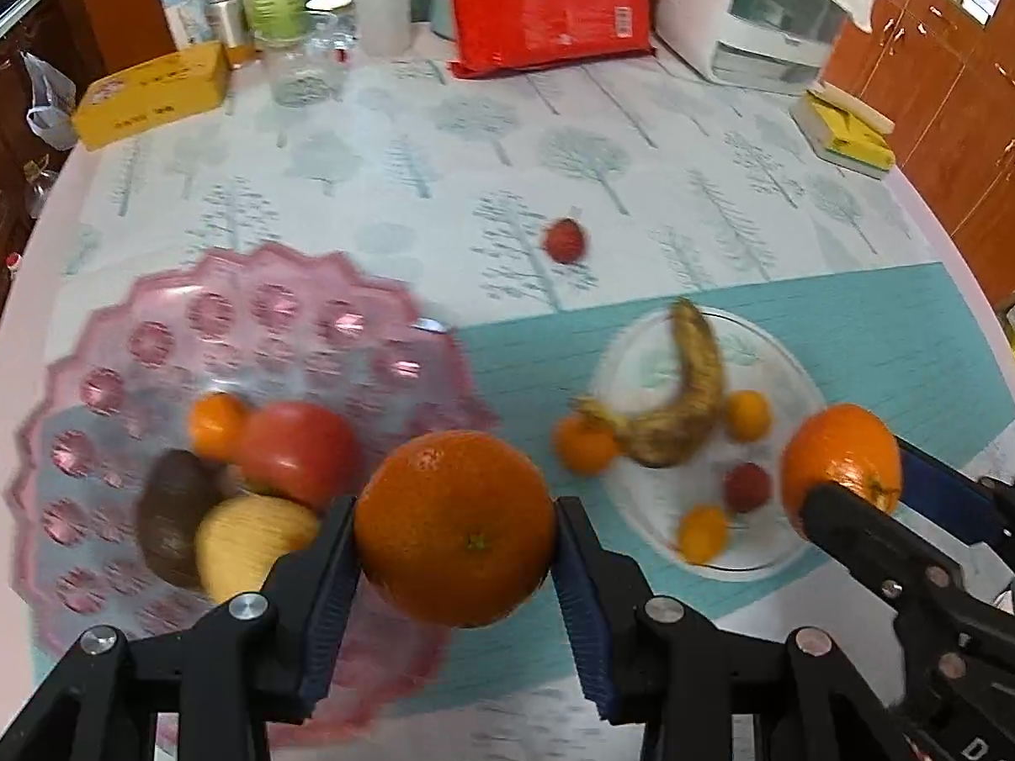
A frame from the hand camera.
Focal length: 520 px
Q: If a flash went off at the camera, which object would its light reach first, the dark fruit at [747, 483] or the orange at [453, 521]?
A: the orange
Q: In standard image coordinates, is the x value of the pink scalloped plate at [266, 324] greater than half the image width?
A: no
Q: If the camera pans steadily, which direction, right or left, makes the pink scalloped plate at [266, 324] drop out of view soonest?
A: right
